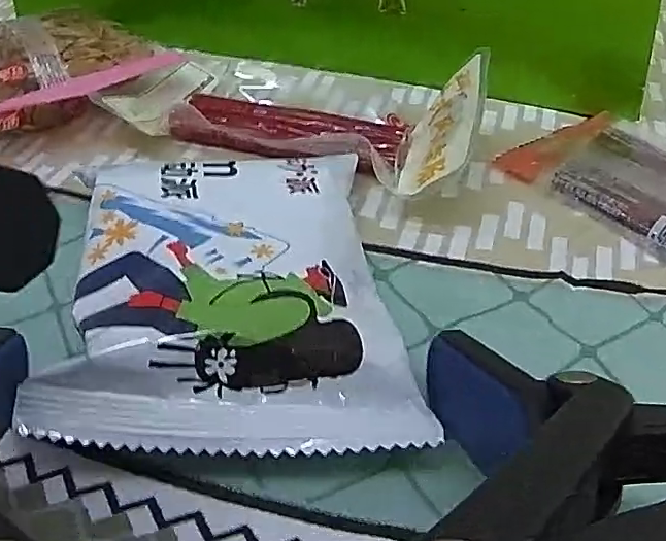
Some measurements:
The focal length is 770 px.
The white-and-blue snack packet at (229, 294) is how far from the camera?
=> 6.1in
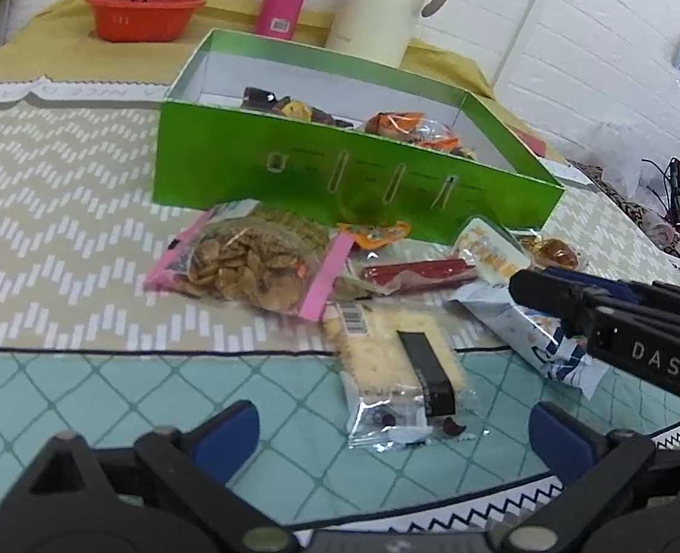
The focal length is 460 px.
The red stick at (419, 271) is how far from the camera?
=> 10.6in
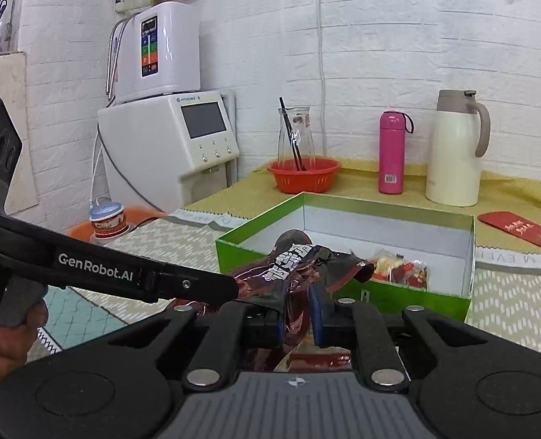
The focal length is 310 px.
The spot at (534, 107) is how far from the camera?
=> 20.5in
